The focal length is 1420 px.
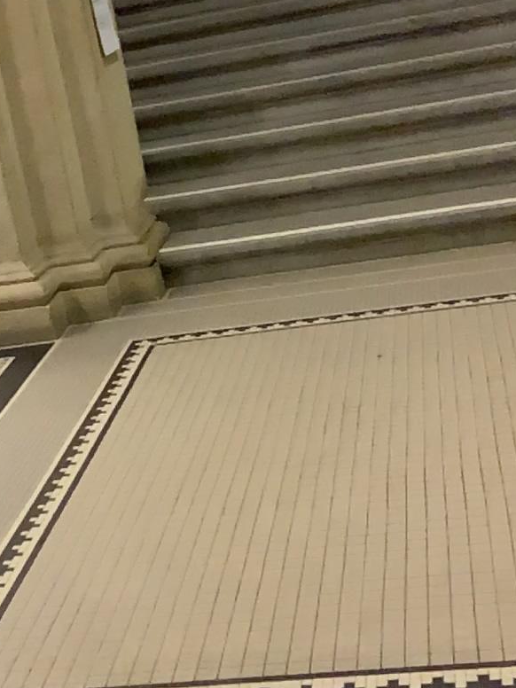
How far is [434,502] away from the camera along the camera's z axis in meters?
3.35

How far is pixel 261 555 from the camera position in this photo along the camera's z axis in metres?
3.23

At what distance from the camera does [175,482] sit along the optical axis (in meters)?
3.74

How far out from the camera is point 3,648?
298 cm

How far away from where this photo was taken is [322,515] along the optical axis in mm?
3387

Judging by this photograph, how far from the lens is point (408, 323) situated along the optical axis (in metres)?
4.74
